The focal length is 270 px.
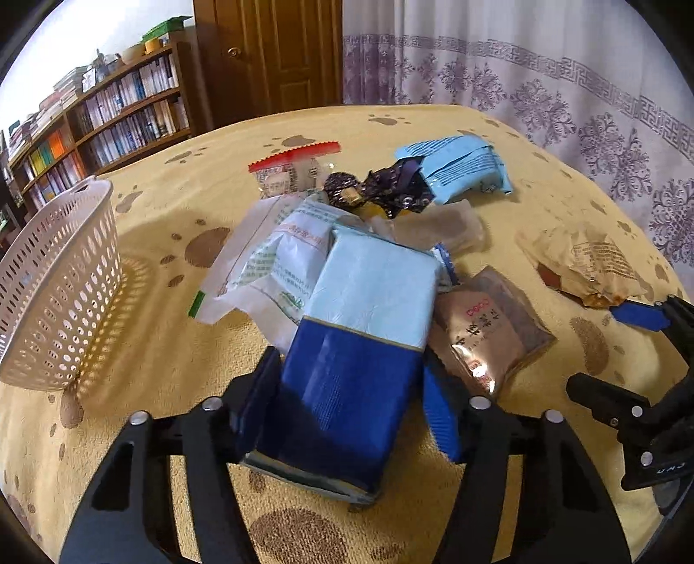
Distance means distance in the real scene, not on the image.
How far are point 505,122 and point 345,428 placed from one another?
2.370 feet

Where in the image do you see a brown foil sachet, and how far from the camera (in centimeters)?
(486, 334), 11.2 centimeters

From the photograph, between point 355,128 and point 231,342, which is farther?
point 355,128

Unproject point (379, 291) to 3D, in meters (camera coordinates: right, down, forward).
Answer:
(0.015, 0.003, 0.113)

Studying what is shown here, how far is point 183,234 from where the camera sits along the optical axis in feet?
0.619

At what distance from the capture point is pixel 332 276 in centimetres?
11.9

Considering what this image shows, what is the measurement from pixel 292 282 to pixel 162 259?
0.121 metres

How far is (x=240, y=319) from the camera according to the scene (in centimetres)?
14.1

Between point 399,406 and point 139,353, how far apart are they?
0.486 feet

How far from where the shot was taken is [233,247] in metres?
0.138

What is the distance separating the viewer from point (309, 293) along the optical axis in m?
0.131

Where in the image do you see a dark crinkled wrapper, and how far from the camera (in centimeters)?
(382, 191), 14.0 centimeters

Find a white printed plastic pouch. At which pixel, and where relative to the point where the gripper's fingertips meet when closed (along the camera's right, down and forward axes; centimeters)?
[278, 269], offset (-3.4, -4.2, 0.6)

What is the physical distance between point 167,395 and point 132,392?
2.7 cm

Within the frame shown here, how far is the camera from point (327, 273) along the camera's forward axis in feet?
0.395

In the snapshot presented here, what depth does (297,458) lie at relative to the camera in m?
0.081

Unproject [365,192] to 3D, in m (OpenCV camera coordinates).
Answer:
(0.012, -0.053, 0.149)

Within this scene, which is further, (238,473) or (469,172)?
(469,172)

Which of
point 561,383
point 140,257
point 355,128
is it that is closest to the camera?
point 561,383

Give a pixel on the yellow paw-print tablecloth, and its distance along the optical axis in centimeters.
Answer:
[165,313], 14.2 centimeters

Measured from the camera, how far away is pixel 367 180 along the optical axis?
0.476ft

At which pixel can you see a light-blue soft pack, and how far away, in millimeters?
(460, 169), 192 millimeters
